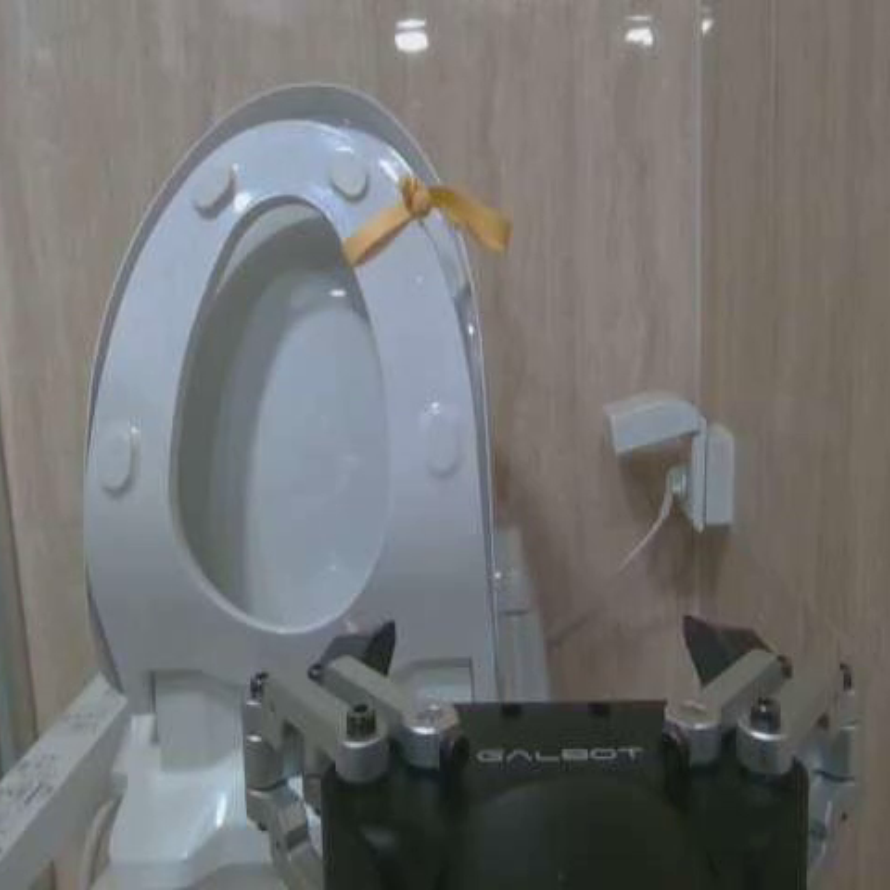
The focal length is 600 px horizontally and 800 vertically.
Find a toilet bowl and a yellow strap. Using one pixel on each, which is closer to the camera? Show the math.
Toilet bowl: pixel (288, 492), depth ≈ 61.6 cm
Yellow strap: pixel (466, 212), depth ≈ 55.4 cm
Depths: 55.4 < 61.6
Answer: yellow strap
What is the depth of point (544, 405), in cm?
90.1
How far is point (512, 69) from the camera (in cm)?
84.6
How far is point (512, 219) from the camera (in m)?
0.87
